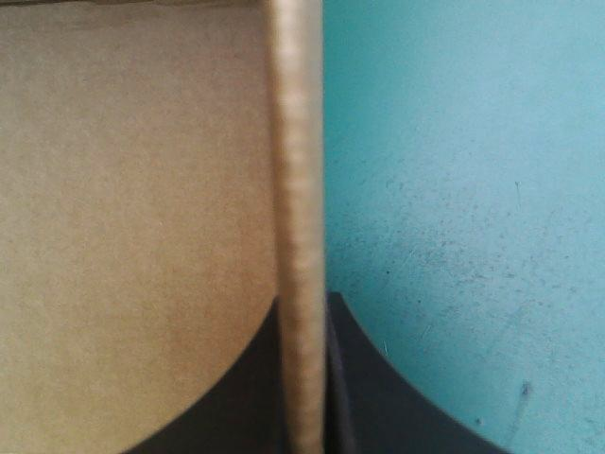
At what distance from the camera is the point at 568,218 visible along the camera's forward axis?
0.341 m

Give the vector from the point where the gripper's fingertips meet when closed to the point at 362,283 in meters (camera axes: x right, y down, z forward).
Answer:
(0.047, 0.030, 0.248)

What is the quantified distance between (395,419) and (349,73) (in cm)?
39.1

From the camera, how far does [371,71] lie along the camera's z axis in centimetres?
42.1

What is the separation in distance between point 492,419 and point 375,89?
10.76 inches

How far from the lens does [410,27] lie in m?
0.421

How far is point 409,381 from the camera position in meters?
0.339

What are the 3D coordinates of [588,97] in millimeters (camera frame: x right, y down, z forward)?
(219, -82, 360)

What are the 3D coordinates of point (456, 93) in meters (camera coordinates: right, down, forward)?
(0.129, -0.093, 0.392)

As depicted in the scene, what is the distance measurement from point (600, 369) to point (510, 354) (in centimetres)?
5.4

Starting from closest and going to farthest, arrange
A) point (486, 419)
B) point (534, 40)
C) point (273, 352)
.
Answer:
1. point (273, 352)
2. point (486, 419)
3. point (534, 40)

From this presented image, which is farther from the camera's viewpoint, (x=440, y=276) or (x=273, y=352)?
(x=440, y=276)

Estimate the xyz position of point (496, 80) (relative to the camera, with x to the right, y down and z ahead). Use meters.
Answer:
(0.159, -0.102, 0.385)

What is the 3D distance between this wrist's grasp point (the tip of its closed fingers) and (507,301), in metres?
0.262

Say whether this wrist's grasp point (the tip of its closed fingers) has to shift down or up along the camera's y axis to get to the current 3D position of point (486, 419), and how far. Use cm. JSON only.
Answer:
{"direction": "down", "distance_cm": 11.3}

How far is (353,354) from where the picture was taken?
0.089 meters

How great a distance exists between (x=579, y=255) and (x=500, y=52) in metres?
0.175

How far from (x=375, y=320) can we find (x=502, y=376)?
0.093 meters

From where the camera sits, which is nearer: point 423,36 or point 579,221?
point 579,221

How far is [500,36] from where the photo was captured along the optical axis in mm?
394

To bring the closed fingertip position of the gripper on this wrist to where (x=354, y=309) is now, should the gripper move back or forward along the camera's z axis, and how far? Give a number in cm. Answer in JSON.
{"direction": "forward", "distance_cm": 24.4}

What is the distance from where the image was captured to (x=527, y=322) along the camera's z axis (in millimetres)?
329

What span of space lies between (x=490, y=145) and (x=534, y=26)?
4.27 inches

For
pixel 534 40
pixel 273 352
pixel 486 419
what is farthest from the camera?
pixel 534 40

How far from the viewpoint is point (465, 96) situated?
38.9cm

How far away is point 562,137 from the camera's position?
0.357 metres

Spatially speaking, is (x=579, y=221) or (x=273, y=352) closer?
(x=273, y=352)
